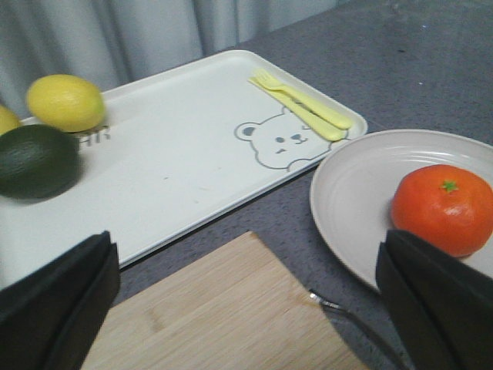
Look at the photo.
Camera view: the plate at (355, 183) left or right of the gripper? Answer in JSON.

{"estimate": "right"}

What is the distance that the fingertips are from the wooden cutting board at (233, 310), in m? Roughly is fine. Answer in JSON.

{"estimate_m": 0.15}

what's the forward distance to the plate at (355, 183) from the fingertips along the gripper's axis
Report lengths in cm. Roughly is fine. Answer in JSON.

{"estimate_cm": 23}

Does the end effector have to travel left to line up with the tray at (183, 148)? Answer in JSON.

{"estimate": true}

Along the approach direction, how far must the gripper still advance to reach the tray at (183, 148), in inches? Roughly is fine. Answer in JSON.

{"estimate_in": 11}

